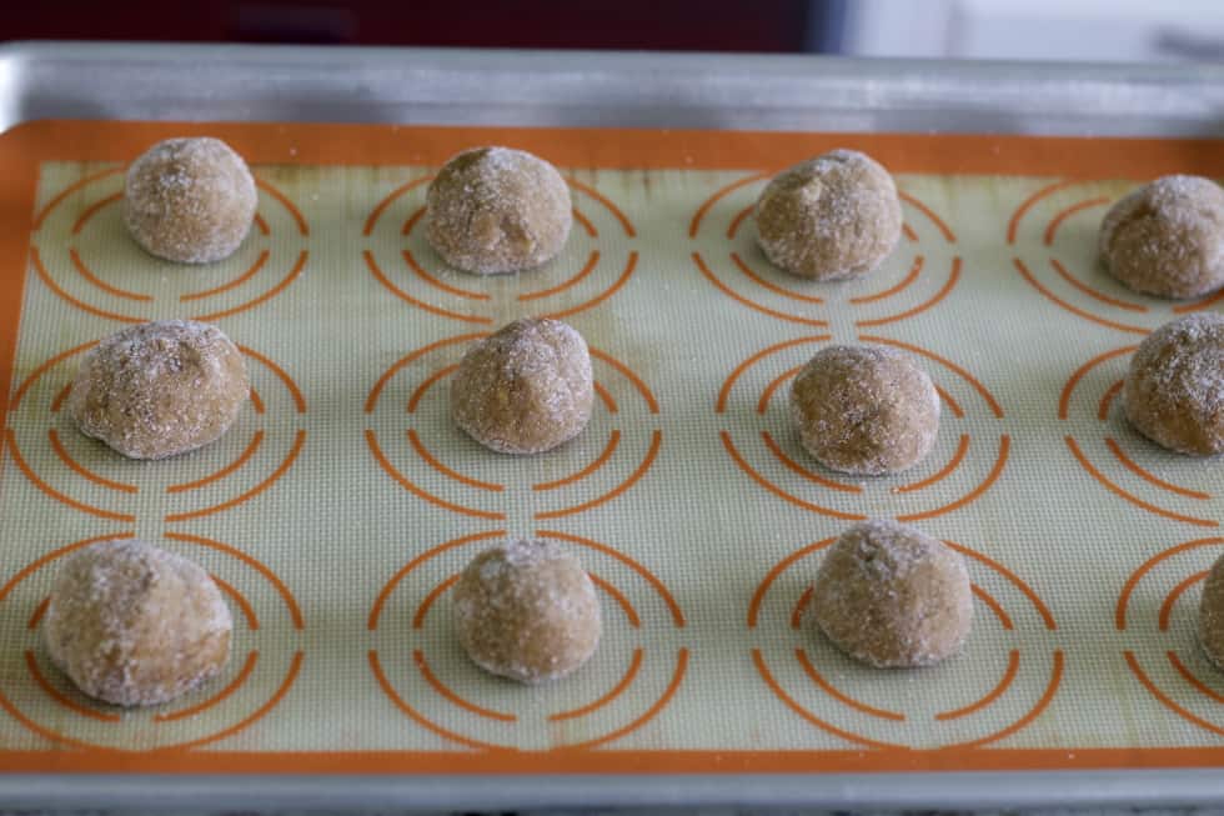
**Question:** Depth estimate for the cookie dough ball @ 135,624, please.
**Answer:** 56.3 centimetres

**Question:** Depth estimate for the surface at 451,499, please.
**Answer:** 61.8 centimetres

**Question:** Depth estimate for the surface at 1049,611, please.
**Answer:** 60.5 centimetres

